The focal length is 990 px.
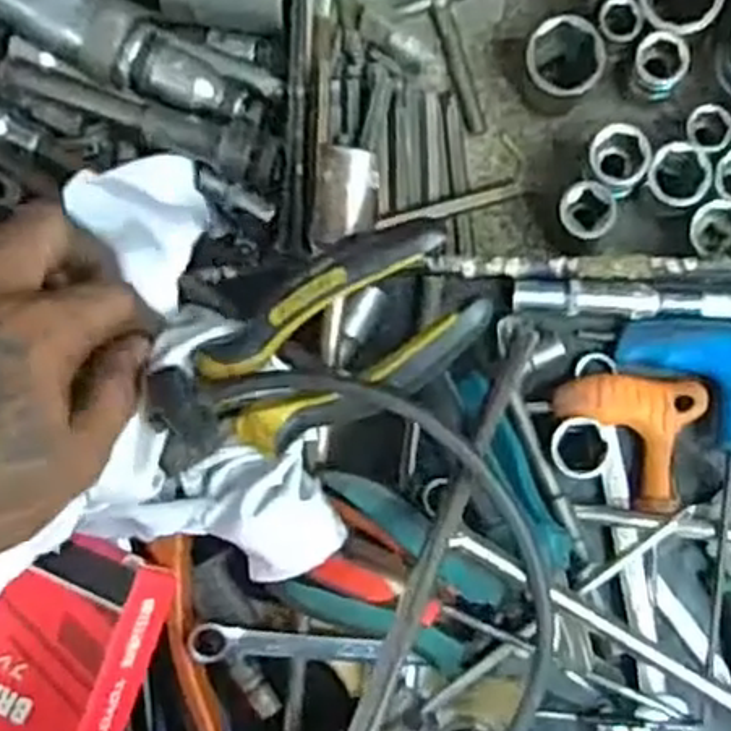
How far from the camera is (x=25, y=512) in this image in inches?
12.51

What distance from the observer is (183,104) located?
1.408ft

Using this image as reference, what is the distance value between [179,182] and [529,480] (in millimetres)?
196

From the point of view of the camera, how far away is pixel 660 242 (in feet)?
1.455

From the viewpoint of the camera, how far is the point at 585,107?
46.0 centimetres

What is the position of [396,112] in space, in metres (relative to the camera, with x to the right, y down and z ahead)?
(0.014, -0.107, 0.444)

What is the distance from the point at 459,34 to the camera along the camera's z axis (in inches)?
18.22

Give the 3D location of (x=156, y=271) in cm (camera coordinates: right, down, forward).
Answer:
(-8.1, -3.5, 39.8)

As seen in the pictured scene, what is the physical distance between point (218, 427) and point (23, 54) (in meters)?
0.187

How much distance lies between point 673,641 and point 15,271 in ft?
1.040

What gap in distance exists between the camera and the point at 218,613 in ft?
1.403

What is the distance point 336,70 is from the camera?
0.467 m

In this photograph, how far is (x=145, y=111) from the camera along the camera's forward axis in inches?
17.01

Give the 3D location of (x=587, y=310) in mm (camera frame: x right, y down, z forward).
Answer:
(99, -23, 444)

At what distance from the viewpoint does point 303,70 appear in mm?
436
